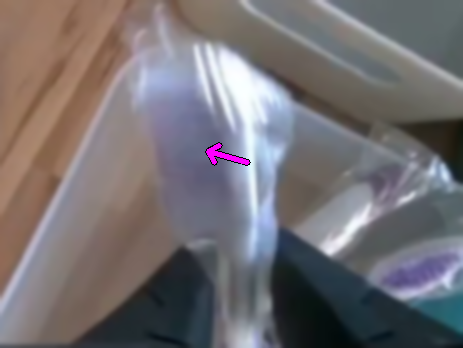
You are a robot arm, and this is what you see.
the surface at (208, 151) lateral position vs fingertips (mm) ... 9 to the left
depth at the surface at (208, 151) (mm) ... 104
